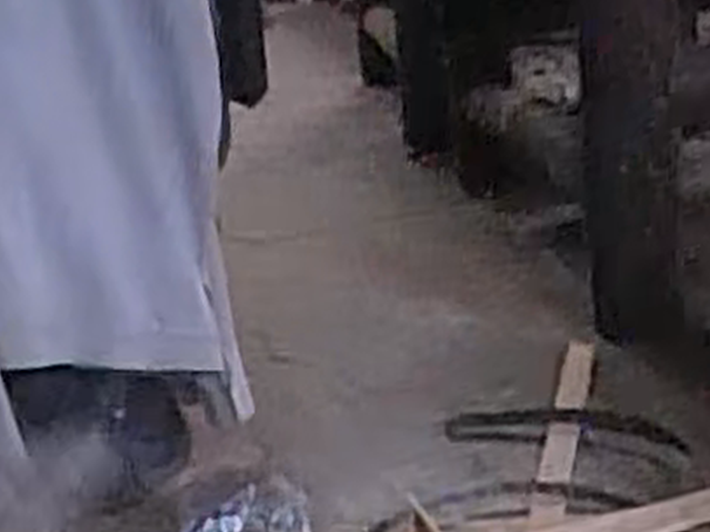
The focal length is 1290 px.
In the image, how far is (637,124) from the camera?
133.7 cm

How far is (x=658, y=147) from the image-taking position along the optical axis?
4.506 feet

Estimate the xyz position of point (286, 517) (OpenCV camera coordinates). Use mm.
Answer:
(-45, 165, 845)

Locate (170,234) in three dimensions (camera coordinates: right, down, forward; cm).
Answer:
(-10.1, -1.7, 71.1)

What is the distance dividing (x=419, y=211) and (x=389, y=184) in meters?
0.062

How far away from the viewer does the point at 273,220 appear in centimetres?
164.0

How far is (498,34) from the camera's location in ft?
5.557

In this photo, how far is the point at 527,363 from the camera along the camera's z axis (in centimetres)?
107.0

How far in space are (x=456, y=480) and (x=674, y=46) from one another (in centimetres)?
52.6

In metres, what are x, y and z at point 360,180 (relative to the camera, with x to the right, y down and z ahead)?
(0.007, -0.107, 1.632)

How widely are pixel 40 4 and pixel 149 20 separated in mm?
59

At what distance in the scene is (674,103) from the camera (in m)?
1.267

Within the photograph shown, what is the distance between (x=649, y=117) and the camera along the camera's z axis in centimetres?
130.9

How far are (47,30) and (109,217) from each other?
11.0 centimetres

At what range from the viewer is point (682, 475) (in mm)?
866

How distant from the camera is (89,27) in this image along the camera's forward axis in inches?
28.79

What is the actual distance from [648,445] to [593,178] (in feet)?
1.815

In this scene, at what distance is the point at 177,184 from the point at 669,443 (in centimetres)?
41.6
